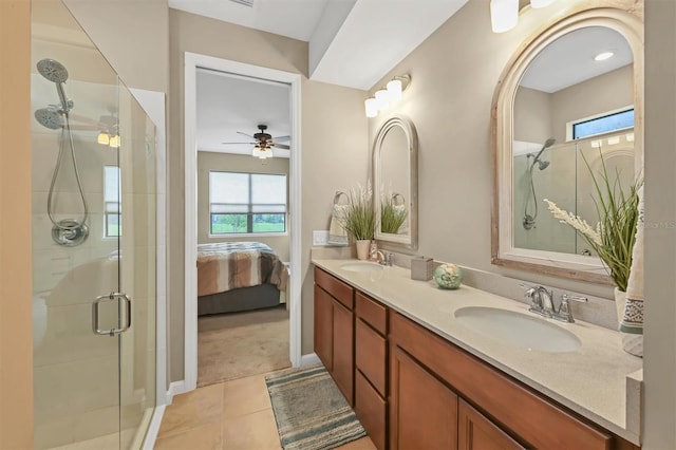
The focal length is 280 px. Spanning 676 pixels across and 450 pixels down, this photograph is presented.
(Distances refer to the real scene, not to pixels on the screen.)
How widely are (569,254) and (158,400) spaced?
244 centimetres

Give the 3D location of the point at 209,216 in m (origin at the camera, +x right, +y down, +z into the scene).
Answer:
(-2.71, -0.19, 5.94)

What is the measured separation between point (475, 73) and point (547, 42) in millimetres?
358

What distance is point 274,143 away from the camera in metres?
4.70

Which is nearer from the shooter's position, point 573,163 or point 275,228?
point 573,163

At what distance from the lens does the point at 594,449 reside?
58 centimetres

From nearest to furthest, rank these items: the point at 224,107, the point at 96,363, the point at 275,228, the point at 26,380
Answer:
the point at 26,380 → the point at 96,363 → the point at 224,107 → the point at 275,228

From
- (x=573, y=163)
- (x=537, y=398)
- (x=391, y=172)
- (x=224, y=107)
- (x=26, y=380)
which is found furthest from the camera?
(x=224, y=107)

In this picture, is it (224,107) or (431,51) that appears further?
(224,107)

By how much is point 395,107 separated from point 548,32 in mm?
1132

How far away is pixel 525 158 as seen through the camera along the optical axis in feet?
4.29

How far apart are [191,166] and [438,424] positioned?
2068 millimetres

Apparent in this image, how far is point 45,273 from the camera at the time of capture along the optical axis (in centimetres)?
112

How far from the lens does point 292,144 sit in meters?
2.35

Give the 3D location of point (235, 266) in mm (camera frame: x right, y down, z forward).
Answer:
(-1275, 516, 3479)

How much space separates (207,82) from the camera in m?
2.96

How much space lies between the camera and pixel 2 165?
423 millimetres

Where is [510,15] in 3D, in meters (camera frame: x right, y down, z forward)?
(0.77, -0.93, 1.25)

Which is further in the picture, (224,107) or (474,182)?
(224,107)

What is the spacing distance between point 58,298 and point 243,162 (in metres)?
5.36

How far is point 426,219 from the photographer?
6.28 ft

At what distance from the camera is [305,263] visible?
7.82ft

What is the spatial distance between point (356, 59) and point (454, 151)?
1062 millimetres
